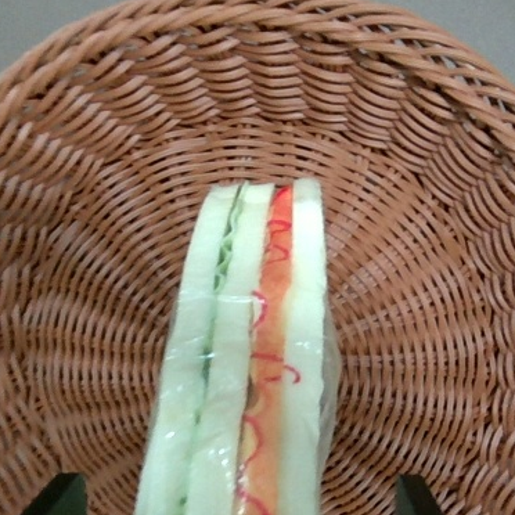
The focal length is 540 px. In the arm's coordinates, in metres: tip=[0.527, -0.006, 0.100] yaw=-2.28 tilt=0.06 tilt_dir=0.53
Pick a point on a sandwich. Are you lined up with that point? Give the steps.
Sandwich: pixel (240, 416)
Where the gripper would land: (244, 483)
Error right in the picture: about 0.000 m
Error up in the picture: about 0.024 m
Picture right, in the arm's axes = (cos(yaw), sin(yaw)) = (cos(-2.28), sin(-2.28)) = (-0.651, -0.759)
Picture up, in the arm's axes = (-sin(yaw), cos(yaw)) = (0.759, -0.651)
Move = error right * picture right + error up * picture up = 0.000 * (-0.651, -0.759) + 0.024 * (0.759, -0.651) = (0.018, -0.016) m
New position = tip + move = (0.527, -0.006) + (0.018, -0.016) = (0.545, -0.022) m
Length of the move = sqrt(0.018^2 + (-0.016)^2) = 0.024 m
Lined up (within 0.02 m)? 0.024 >= 0.02, so no
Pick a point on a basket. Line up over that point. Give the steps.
Basket: pixel (461, 249)
Where the gripper would land: (244, 483)
Error right in the picture: about 0.085 m
Error up in the picture: about 0.068 m
Picture right, in the arm's axes = (cos(yaw), sin(yaw)) = (cos(-2.28), sin(-2.28)) = (-0.651, -0.759)
Picture up, in the arm's axes = (-sin(yaw), cos(yaw)) = (0.759, -0.651)
Move = error right * picture right + error up * picture up = 0.085 * (-0.651, -0.759) + 0.068 * (0.759, -0.651) = (-0.004, -0.109) m
New position = tip + move = (0.527, -0.006) + (-0.004, -0.109) = (0.523, -0.115) m
Length of the move = sqrt((-0.004)^2 + (-0.109)^2) = 0.109 m
Already lined up (within 0.02 m)? 0.109 >= 0.02, so no
